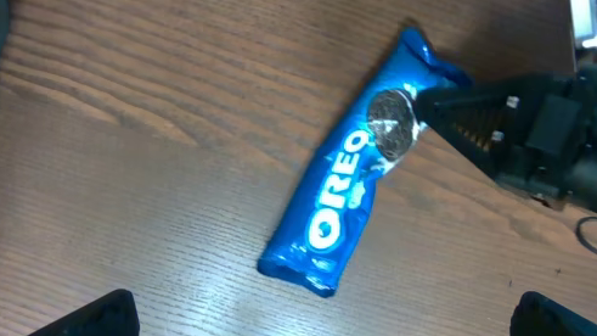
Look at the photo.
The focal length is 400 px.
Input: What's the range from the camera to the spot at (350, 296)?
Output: 298 mm
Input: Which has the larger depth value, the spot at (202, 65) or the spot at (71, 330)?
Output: The spot at (202, 65)
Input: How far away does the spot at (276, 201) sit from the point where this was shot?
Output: 297 mm
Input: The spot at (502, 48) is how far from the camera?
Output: 284 mm
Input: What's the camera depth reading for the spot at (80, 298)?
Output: 308 mm
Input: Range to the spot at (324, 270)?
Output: 278 mm
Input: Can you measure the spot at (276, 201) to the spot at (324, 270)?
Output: 62 mm
